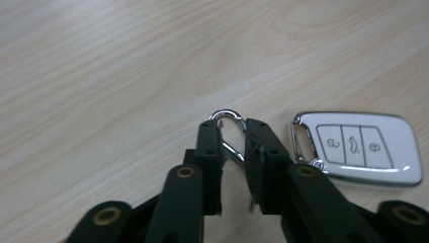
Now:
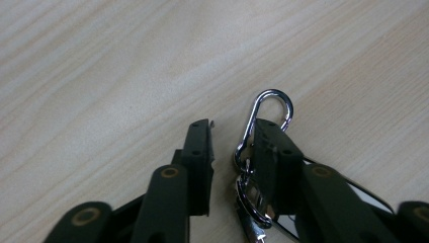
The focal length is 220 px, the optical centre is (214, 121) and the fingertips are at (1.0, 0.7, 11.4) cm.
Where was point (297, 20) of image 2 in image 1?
[304, 61]
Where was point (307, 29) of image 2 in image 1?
[312, 68]
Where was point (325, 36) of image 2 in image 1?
[328, 75]
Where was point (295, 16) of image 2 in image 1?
[302, 58]
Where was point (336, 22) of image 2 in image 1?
[337, 65]
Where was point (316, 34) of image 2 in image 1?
[320, 73]
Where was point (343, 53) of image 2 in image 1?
[344, 88]
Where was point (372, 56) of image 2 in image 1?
[371, 92]
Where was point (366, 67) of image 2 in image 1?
[366, 101]
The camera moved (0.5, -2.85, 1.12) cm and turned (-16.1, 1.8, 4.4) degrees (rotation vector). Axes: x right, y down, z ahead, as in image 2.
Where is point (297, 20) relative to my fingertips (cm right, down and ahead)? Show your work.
Same point in image 1: (304, 61)
Lens distortion: small
Corrected for the turn = (304, 61) rotated by (16.1, -1.8, -4.4) degrees = (299, -19)
Shift in y = -19 − 20 = -39 px
Pixels from centre = -19 − 121 = -140 px
Depth = (focal length × move down − pixels from centre × move ahead) / shift = (220 × (-2.85) − (-140) × 1.12) / (-39) = (-627 − (-156.8)) / (-39) = -470.2 / (-39) = 12.1 cm
Right of the camera = (x − centre x) × depth / focal length = (297 − 214) × 12.1 / 220 = 4.6 cm
Down from the camera = (y − centre y) × depth / focal length = (20 − 121) × 12.1 / 220 = -5.6 cm
From the fingertips = (right, down, depth) − fingertips = (4.6, -5.6, 12.1) − (1.0, 0.7, 11.4) = (3.6, -6.3, 0.7) cm
Would closing now pinch that exact spot? no
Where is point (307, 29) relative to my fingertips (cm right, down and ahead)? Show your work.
Same point in image 1: (312, 68)
Lens distortion: small
Corrected for the turn = (312, 68) rotated by (16.1, -1.8, -4.4) degrees = (308, -11)
Shift in y = -11 − 29 = -40 px
Pixels from centre = -11 − 121 = -132 px
Depth = (focal length × move down − pixels from centre × move ahead) / shift = (220 × (-2.85) − (-132) × 1.12) / (-40) = (-627 − (-147.84)) / (-40) = -479.16 / (-40) = 12.0 cm
Right of the camera = (x − centre x) × depth / focal length = (307 − 214) × 12.0 / 220 = 5.1 cm
Down from the camera = (y − centre y) × depth / focal length = (29 − 121) × 12.0 / 220 = -5.0 cm
From the fingertips = (right, down, depth) − fingertips = (5.1, -5.0, 12.0) − (1.0, 0.7, 11.4) = (4.1, -5.7, 0.6) cm
Would closing now pinch that exact spot? no
